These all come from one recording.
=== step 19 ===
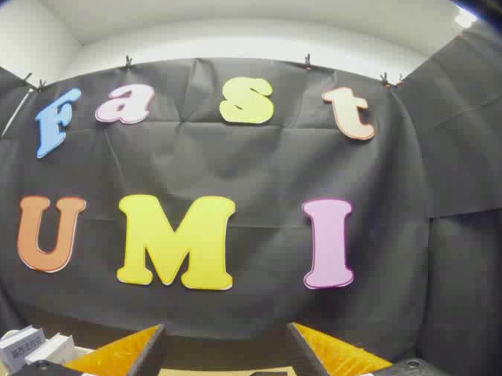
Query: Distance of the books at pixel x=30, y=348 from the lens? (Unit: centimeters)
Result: 22.9cm
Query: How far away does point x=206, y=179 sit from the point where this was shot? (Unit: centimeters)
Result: 75.5cm
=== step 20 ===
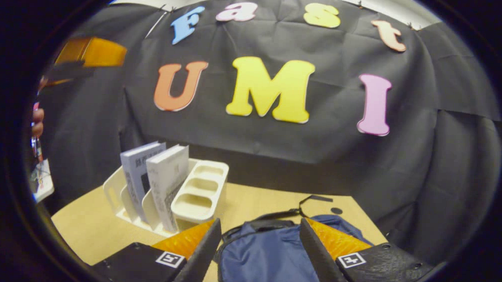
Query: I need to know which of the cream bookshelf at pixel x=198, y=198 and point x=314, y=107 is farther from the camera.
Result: point x=314, y=107
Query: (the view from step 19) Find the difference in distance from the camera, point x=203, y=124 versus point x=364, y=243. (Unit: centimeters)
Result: 11.0cm
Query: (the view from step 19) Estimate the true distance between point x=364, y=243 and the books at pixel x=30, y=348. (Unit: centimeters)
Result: 97.6cm
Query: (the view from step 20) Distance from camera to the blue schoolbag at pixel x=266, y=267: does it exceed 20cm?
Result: yes
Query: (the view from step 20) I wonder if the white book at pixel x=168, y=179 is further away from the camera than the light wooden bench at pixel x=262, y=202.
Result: no
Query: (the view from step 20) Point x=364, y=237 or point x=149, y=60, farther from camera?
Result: point x=149, y=60
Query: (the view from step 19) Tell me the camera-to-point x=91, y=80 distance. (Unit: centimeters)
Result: 85.4cm
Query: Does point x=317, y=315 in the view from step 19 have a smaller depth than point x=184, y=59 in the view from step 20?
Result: yes
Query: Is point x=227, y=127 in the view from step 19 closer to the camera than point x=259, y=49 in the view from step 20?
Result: no
